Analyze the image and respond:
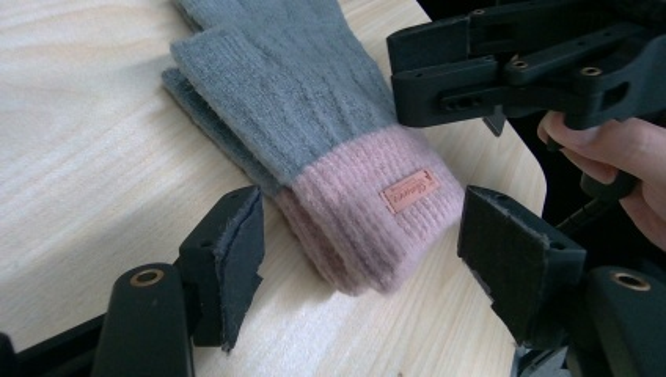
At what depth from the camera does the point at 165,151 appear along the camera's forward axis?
128mm

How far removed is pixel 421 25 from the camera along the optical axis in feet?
0.566

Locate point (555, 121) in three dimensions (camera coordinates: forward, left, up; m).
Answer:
(0.144, -0.094, 0.028)

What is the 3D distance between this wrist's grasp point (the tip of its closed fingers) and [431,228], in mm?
40

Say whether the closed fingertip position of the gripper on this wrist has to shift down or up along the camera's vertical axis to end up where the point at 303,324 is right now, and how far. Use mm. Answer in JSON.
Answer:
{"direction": "down", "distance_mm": 46}

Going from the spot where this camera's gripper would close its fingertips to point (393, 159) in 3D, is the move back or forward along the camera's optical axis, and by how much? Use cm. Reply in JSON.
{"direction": "forward", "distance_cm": 3.7}

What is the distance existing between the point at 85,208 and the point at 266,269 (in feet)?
0.209

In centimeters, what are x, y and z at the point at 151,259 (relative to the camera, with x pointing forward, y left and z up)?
(11.3, 6.0, -2.4)

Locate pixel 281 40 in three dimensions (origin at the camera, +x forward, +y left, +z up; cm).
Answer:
(16.6, 2.5, 7.3)

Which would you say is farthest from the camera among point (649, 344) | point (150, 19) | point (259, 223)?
point (150, 19)

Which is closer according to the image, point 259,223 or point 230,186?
point 259,223

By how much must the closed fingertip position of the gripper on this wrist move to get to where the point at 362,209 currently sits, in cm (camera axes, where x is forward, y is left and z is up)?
(1.9, -0.2, -0.1)

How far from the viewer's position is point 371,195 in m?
0.137

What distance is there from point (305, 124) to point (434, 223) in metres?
0.068

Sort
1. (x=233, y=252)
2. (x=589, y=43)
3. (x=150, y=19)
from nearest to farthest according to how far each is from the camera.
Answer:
(x=233, y=252)
(x=589, y=43)
(x=150, y=19)

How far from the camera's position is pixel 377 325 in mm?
153

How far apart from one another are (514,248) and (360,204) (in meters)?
0.064

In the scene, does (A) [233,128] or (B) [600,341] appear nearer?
(B) [600,341]

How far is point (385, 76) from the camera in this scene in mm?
226

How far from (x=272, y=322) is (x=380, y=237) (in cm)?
5.2

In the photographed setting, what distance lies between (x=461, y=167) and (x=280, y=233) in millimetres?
150

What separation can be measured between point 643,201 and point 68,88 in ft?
0.822

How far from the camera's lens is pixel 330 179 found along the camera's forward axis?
0.135 m

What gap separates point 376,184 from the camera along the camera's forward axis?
0.141 meters

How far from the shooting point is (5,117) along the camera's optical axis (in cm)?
10.4

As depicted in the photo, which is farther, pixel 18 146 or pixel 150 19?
pixel 150 19

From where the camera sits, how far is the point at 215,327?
7.1 centimetres
